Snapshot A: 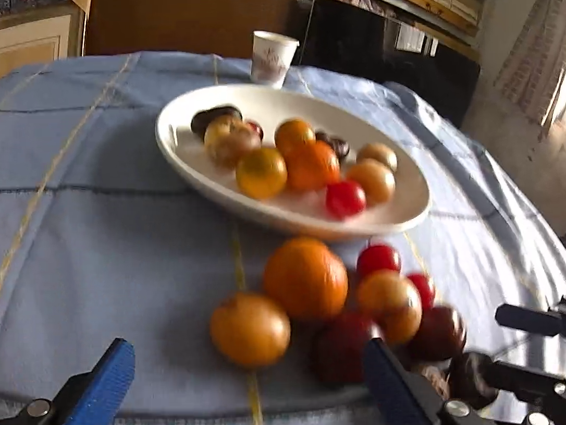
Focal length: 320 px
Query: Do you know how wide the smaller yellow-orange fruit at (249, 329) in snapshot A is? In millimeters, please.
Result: 39 mm.
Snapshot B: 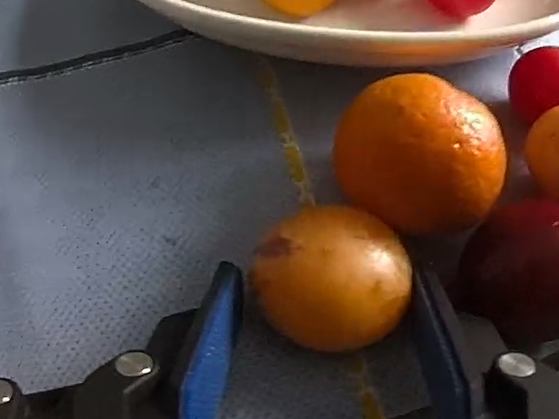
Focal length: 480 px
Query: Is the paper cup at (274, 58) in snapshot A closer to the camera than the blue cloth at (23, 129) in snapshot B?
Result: No.
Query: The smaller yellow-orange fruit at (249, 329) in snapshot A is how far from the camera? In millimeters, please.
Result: 146 mm.
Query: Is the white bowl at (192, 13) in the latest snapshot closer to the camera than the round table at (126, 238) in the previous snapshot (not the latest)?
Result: Yes.
